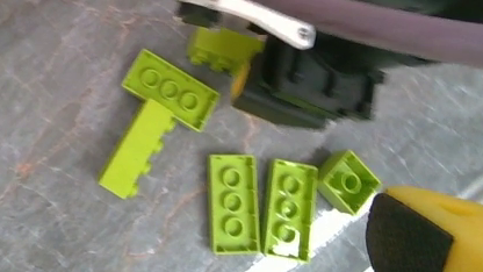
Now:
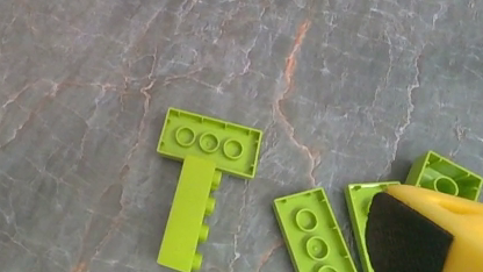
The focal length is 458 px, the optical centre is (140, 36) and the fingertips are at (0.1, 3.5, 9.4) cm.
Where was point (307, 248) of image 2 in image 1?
[224, 200]
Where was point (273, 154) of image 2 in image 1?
[221, 114]
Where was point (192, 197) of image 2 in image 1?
[144, 135]
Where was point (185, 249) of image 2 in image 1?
[125, 178]
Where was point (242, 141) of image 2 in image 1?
[198, 97]
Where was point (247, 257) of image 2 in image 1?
[173, 194]
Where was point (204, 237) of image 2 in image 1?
[145, 173]
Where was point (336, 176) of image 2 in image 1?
[266, 148]
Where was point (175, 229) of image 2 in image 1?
[122, 159]
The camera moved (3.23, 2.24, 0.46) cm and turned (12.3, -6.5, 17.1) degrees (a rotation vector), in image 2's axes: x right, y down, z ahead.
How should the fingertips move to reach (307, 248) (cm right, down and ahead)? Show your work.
Match in image 1: (224, 200)
Lens distortion: small
Corrected for the turn = (224, 200) rotated by (-12.3, 6.5, -17.1) degrees = (358, 283)
Disparity in x = 358 - 307 = 51 px
Pixels from centre = 358 - 140 = 218 px
Depth = (focal length * move right - pixels from centre * move ahead) / disparity = (458 * 3.23 - 218 * 0.46) / 51 = (1479.34 - 100.28) / 51 = 1379.06 / 51 = 27.0 cm
Right of the camera ~ 10.0 cm
Down from the camera ~ 12.7 cm
Offset = (right, down, depth) - fingertips = (10.0, 12.7, 27.0) - (0.1, 3.5, 9.4) = (9.9, 9.2, 17.6) cm
If I closed now, would that point be between the fingertips? no
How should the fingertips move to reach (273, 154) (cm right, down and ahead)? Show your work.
Match in image 1: (221, 114)
Lens distortion: small
Corrected for the turn = (221, 114) rotated by (-12.3, 6.5, -17.1) degrees = (318, 185)
Disparity in x = 318 - 273 = 45 px
Pixels from centre = 318 - 140 = 178 px
Depth = (focal length * move right - pixels from centre * move ahead) / disparity = (458 * 3.23 - 178 * 0.46) / 45 = (1479.34 - 81.88) / 45 = 1397.46 / 45 = 31.1 cm
Right of the camera = (x - centre x) * depth / focal length = (273 - 140) * 31.1 / 458 = 9.0 cm
Down from the camera = (y - centre y) * depth / focal length = (154 - 36) * 31.1 / 458 = 8.0 cm
Offset = (right, down, depth) - fingertips = (9.0, 8.0, 31.1) - (0.1, 3.5, 9.4) = (8.9, 4.5, 21.7) cm
If I closed now, would that point be between the fingertips? no
